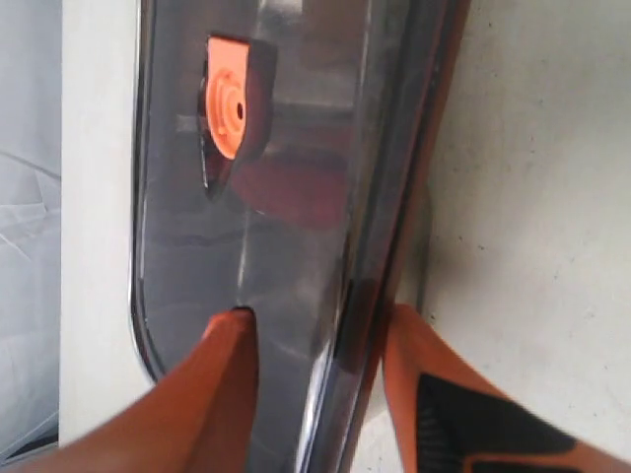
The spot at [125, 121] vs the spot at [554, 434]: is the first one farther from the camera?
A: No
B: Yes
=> B
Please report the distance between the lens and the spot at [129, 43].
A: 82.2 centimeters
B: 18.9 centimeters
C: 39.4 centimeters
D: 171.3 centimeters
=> C
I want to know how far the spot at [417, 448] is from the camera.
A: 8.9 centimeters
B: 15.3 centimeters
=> A
